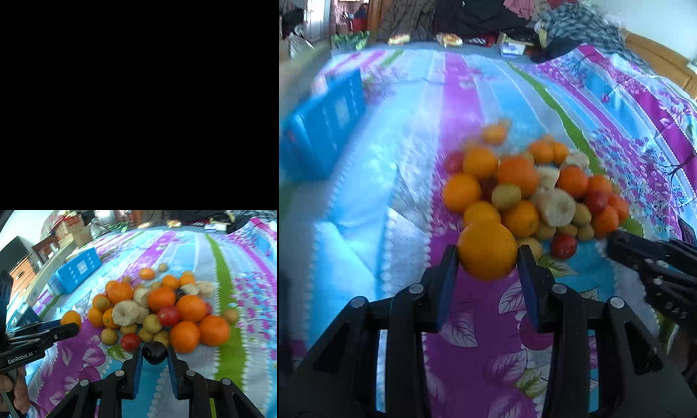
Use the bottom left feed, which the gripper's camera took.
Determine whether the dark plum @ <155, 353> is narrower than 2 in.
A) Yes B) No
A
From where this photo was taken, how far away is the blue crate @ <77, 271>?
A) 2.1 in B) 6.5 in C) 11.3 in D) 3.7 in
C
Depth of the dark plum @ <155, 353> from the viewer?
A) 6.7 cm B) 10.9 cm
B
